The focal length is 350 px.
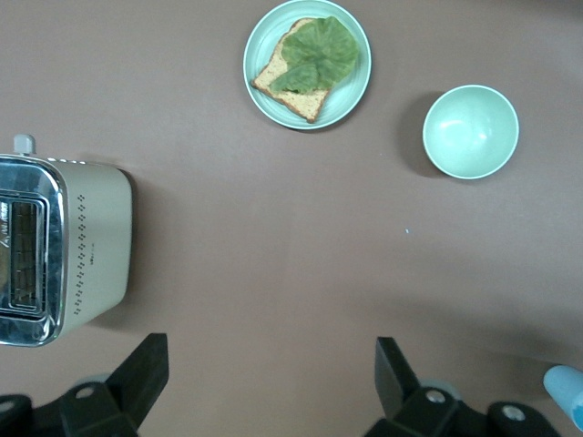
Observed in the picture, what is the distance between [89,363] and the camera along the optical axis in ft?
2.15

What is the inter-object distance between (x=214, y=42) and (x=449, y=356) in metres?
0.66

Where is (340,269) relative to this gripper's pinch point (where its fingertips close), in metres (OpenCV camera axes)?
(0.088, 0.017, 0.436)

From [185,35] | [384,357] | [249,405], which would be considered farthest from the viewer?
[249,405]

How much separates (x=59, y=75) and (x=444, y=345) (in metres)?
0.81

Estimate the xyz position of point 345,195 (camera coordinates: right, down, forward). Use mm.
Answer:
(85, -45, 587)

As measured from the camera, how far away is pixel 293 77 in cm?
54.2

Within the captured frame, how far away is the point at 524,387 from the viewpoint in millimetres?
593

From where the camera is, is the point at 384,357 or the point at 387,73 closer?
the point at 384,357

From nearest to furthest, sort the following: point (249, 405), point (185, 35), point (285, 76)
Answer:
1. point (285, 76)
2. point (185, 35)
3. point (249, 405)

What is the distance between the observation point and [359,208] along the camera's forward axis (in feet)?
1.93

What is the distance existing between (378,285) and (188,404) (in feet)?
1.36

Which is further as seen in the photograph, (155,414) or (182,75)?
(155,414)

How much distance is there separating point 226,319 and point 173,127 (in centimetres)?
34.5

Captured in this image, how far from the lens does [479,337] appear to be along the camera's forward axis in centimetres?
59.1

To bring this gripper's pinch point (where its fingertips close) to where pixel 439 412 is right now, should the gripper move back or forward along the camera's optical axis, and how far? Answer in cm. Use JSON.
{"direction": "back", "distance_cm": 6.7}

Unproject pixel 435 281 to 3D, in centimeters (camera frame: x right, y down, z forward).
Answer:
(23.7, 9.9, 58.8)

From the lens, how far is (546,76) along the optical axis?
1.782 feet

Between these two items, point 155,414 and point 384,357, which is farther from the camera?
point 155,414

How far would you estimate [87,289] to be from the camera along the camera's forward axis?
51.4 cm

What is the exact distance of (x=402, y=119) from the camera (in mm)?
568

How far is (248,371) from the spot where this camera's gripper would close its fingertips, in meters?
0.52

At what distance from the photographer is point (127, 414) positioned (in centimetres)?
11.5

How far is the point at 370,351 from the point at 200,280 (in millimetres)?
321

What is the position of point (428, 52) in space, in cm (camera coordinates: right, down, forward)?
(21.2, -26.9, 55.4)

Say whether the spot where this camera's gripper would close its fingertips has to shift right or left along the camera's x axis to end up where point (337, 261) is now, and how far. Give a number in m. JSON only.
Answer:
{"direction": "right", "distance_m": 0.083}

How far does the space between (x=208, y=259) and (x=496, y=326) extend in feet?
1.65
